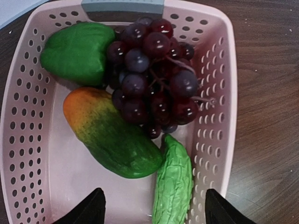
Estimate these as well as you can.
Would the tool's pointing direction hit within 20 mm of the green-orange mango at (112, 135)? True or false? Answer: False
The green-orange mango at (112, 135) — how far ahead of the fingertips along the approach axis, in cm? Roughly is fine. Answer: The green-orange mango at (112, 135): 5 cm.
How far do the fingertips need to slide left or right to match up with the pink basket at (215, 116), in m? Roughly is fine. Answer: Maybe 0.05 m to the right.
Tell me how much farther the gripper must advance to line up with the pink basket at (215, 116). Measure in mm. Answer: The pink basket at (215, 116): 61 mm.
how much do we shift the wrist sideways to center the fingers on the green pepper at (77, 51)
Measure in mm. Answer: Probably 73 mm to the left.
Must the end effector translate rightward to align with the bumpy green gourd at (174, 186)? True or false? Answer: True
